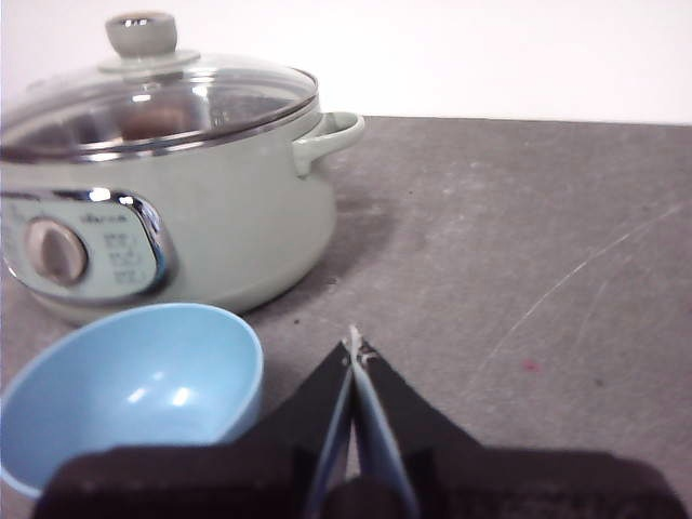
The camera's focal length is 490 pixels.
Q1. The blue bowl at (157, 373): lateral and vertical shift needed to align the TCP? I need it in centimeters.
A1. 11.4cm to the left and 9.3cm down

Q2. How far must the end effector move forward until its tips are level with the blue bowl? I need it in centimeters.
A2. Roughly 12.5cm

